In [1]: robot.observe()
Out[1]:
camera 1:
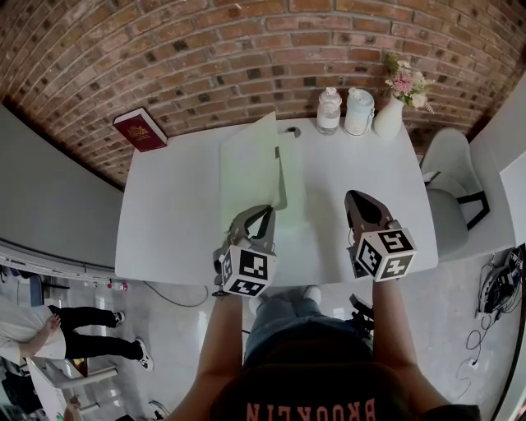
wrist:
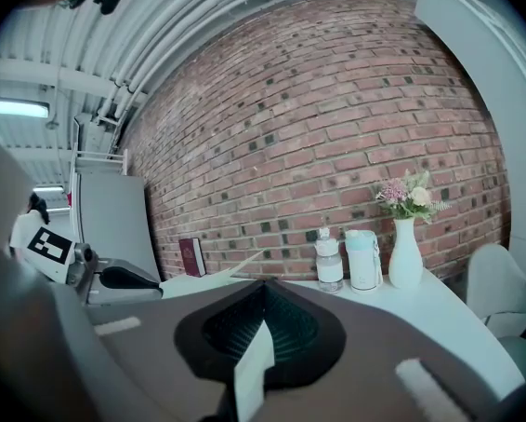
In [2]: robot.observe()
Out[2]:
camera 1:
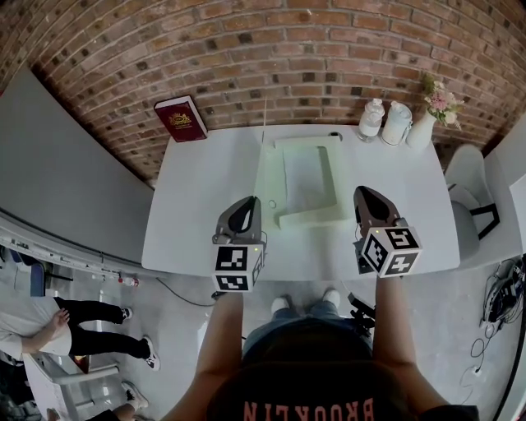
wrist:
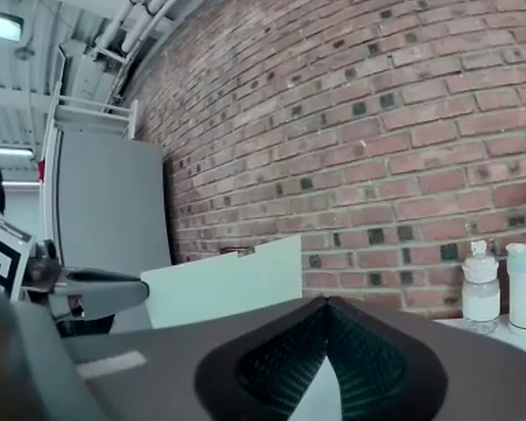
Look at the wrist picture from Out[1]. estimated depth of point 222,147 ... 0.637m
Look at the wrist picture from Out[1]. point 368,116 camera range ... 0.369m
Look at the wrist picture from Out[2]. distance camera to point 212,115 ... 0.889m
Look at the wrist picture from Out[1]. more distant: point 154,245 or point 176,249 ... point 154,245
